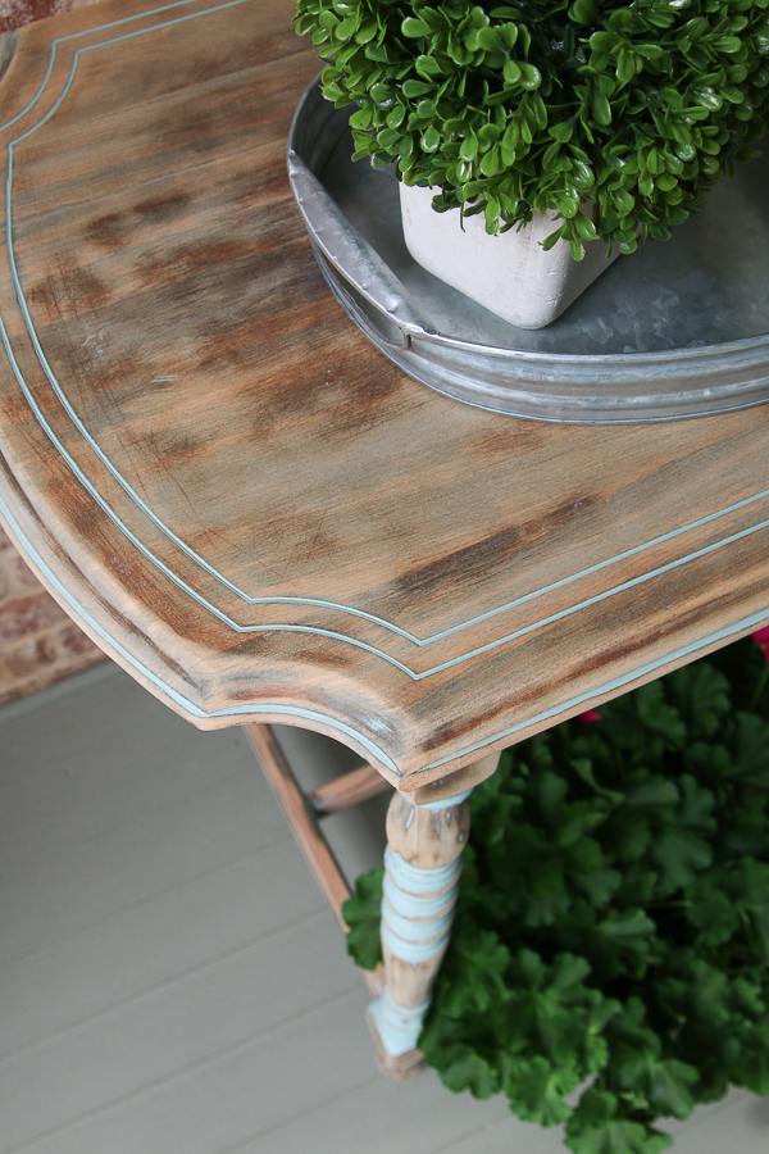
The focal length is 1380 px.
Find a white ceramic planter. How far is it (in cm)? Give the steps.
Pixel: (500, 260)
Edge pixels: (405, 227), (582, 291)
Span in pixels = sqrt((582 - 405)^2 + (291 - 227)^2) = 188 px
Actual span: about 13.7 cm
Distance from the camera = focal length * actual span / span in pixels = 1380 * 13.7 / 188 = 100.6 cm
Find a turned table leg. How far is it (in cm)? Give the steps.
Pixel: (418, 907)
Edge pixels: (390, 1073), (446, 778)
Span in pixels = sqrt((446 - 390)^2 + (1073 - 778)^2) = 300 px
Actual span: about 25.4 cm
Distance from the camera = focal length * actual span / span in pixels = 1380 * 25.4 / 300 = 116.8 cm
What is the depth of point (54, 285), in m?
1.07
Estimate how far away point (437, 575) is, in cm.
93.1
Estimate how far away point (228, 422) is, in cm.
99.9
